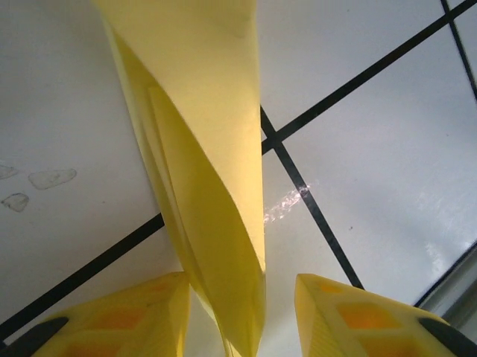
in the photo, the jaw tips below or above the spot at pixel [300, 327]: above
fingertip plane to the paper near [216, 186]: 1.1 centimeters
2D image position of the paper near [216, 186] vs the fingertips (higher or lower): higher
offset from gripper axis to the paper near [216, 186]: left by 0.8 centimeters, up by 3.1 centimeters
